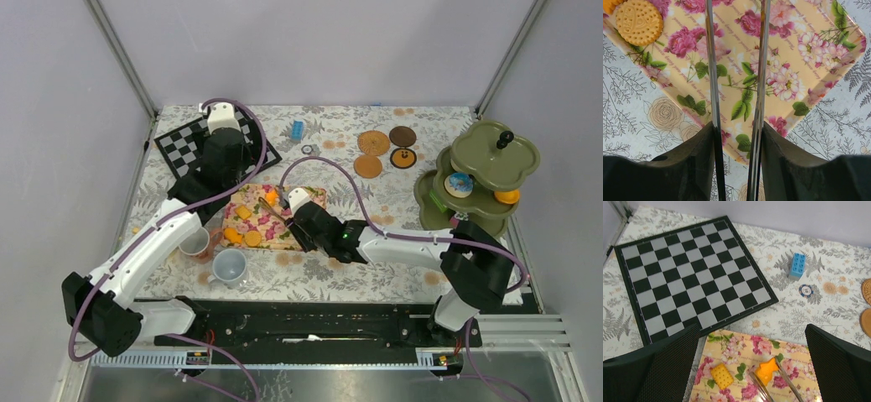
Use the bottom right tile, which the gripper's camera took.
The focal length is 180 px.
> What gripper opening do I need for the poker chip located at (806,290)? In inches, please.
1.6
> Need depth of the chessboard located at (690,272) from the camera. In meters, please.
0.453
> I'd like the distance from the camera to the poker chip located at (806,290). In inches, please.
19.5
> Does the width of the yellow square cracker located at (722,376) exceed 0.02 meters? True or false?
True
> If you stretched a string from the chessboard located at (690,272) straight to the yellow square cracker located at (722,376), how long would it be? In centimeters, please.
26.1
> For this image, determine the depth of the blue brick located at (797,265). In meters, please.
0.478
